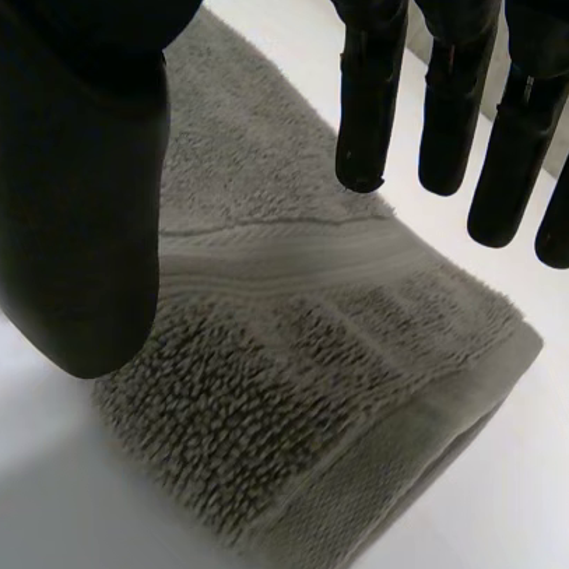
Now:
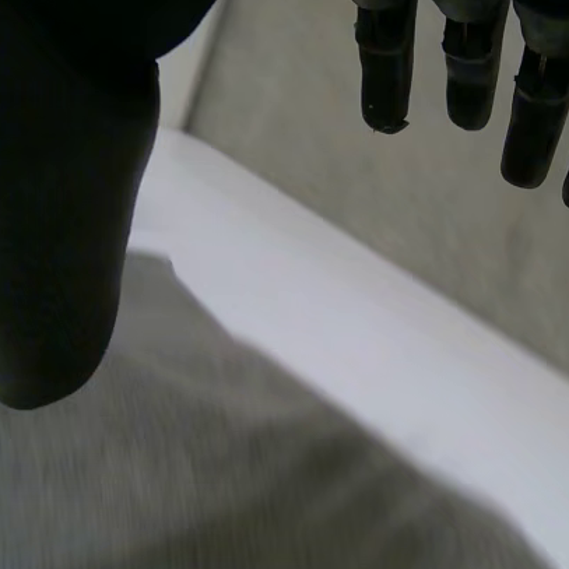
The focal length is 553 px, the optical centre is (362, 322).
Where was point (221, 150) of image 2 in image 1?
out of view
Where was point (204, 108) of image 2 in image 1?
out of view
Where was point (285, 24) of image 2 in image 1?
out of view
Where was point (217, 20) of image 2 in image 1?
out of view
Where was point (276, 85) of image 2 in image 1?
out of view
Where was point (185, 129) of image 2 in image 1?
out of view
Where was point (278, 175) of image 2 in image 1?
out of view
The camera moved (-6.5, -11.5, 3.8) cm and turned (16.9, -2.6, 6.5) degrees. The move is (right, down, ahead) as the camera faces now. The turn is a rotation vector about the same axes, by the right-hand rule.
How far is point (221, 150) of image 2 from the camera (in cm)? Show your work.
Same point in image 1: out of view, so can't triangulate
Estimated depth: about 90.0 cm
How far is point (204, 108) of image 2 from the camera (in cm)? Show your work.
Same point in image 1: out of view, so can't triangulate
Estimated depth: about 91.5 cm
